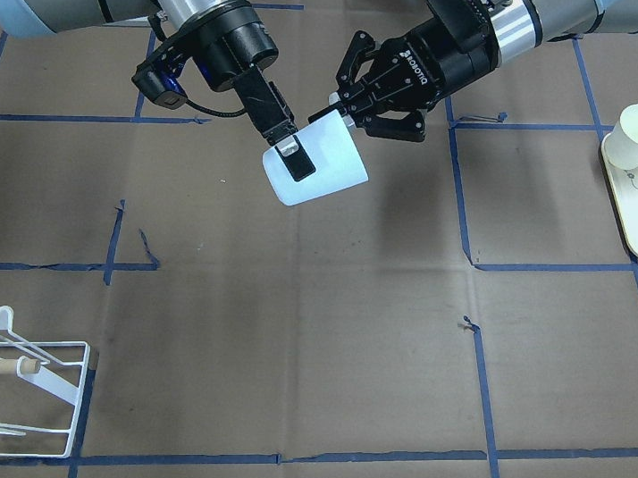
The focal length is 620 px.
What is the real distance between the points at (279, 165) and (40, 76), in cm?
61.3
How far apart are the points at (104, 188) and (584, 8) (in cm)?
67.6
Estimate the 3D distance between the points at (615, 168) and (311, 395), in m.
0.563
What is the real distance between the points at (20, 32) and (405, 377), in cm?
59.7
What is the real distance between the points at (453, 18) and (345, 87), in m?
0.134
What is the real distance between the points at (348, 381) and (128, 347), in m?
0.284
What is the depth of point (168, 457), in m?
0.728
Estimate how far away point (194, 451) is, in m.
0.733
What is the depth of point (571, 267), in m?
0.871
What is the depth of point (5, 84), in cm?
98.3
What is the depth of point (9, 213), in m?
0.871
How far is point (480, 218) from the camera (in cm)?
90.4
